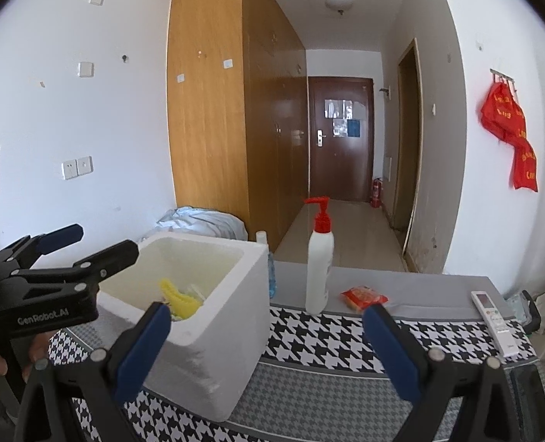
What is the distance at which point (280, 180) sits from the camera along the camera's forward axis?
218.5cm

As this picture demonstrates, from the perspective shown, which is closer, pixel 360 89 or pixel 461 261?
pixel 461 261

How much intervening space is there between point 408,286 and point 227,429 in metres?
0.440

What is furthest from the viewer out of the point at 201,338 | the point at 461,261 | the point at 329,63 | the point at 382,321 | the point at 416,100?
the point at 329,63

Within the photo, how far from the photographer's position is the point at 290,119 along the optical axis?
2.398m

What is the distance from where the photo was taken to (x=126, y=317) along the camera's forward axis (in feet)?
0.530

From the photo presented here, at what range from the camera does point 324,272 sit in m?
0.362

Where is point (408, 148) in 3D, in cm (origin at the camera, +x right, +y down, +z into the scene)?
(151.9, -83.7, 226.2)

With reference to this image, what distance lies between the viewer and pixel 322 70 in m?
3.196

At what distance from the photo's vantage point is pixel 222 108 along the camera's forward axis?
133.9 centimetres

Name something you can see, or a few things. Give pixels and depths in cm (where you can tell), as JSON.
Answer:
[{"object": "small clear bottle", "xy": [272, 282]}, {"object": "white remote", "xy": [494, 322]}, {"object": "red snack packet", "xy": [363, 297], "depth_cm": 39.3}, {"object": "dark phone", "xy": [533, 399]}]

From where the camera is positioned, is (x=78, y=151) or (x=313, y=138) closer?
(x=78, y=151)

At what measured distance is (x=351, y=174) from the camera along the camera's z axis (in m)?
3.653

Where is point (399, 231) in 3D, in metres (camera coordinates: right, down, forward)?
(1.530, 0.105, 2.562)

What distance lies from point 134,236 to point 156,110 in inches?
33.56

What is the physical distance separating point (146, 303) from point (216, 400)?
0.181 metres

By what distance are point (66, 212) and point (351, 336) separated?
124.5 cm

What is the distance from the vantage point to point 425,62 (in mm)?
1257
